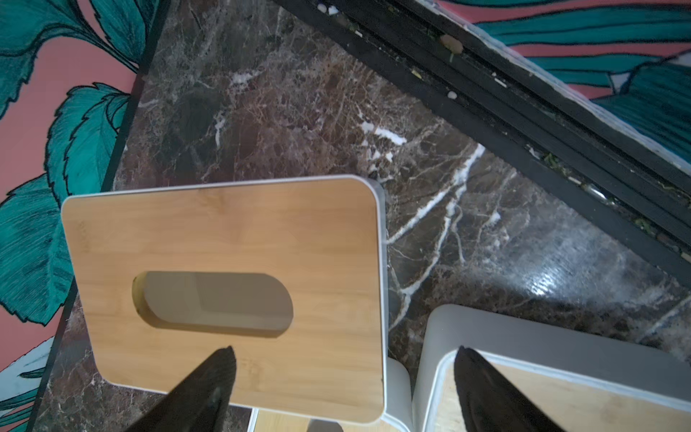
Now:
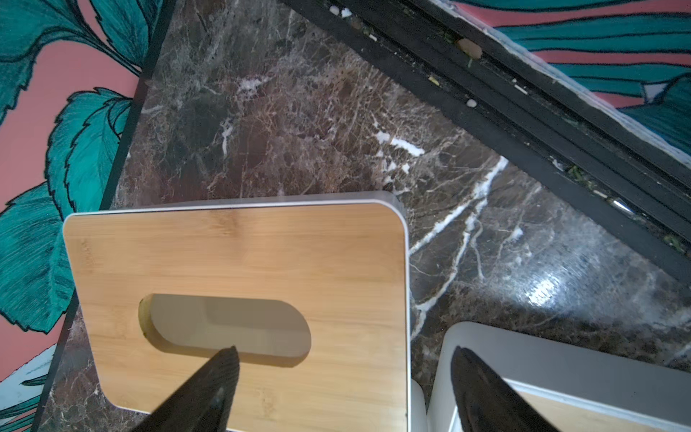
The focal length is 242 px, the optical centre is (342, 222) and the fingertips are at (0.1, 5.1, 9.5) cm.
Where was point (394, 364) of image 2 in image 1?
[369, 330]
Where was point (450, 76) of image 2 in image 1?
[431, 69]
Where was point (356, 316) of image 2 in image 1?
[334, 286]
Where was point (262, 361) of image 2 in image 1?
[248, 333]
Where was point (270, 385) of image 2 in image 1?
[256, 356]
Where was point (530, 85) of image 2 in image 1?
[509, 78]
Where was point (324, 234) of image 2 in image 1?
[304, 209]
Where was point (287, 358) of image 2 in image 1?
[271, 331]
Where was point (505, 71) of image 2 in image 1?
[485, 66]
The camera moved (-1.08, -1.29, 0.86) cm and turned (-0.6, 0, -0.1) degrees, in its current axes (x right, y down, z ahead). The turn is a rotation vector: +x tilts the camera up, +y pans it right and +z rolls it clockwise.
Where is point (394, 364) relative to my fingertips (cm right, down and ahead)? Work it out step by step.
Same point in image 1: (369, 330)
Lens distortion: small
Without the rotation = (369, 330) rotated by (0.6, 0, 0.1) degrees = (369, 327)
Disparity in y = 327 - 364 = -37 px
Pixels from centre = 327 - 222 = 105 px
Depth = (focal length * move down - pixels from centre * move ahead) / disparity = (242 * (-1.29) - 105 * 0.86) / (-37) = (-312.18 - 90.3) / (-37) = -402.48 / (-37) = 10.9 cm
Right of the camera ≈ 2.4 cm
Down from the camera ≈ 5.9 cm
From the fingertips = (right, down, depth) - fingertips = (2.4, 5.9, 10.9) - (0.1, 5.1, 9.5) = (2.3, 0.8, 1.4) cm
Between the fingers? maybe
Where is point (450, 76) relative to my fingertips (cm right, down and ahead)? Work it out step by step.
Same point in image 1: (431, 69)
Lens distortion: small
Without the rotation = (431, 69) rotated by (0.6, 0, 0.1) degrees = (432, 66)
Disparity in x = 432 - 450 = -18 px
Pixels from centre = 432 - 342 = 90 px
Depth = (focal length * move right - pixels from centre * move ahead) / disparity = (242 * (-1.08) - 90 * 0.86) / (-18) = (-261.36 - 77.4) / (-18) = -338.76 / (-18) = 18.8 cm
Right of the camera ≈ 8.4 cm
Down from the camera ≈ -10.6 cm
From the fingertips = (right, down, depth) - fingertips = (8.4, -10.6, 18.8) - (0.1, 5.1, 9.5) = (8.3, -15.7, 9.3) cm
Between the fingers? no
